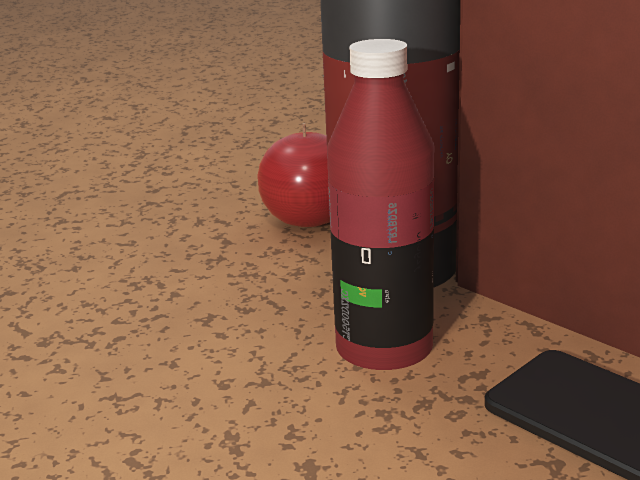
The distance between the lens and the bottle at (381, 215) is four hundred ninety-nine millimetres.
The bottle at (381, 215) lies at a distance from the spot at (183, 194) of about three hundred thirty-four millimetres.
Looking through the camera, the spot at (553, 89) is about five hundred twenty-three millimetres away.
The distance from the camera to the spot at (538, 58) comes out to five hundred twenty-three millimetres.
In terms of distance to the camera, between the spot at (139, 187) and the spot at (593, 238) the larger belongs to the spot at (139, 187).
